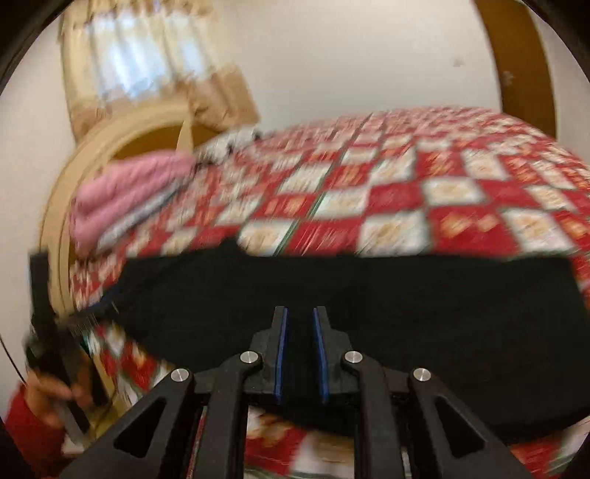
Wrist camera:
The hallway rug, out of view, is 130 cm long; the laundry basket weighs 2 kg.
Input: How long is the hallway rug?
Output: The hallway rug is 130 cm long.
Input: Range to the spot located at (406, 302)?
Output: about 15.4 cm
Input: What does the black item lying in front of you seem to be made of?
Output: Fabric
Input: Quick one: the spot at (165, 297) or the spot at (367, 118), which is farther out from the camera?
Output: the spot at (367, 118)
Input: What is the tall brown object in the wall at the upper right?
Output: A door
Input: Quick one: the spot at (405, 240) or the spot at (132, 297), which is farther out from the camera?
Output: the spot at (132, 297)
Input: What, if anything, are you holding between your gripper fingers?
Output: Nothing appears to be held between my gripper fingers, which are in front of a dark cloth item.
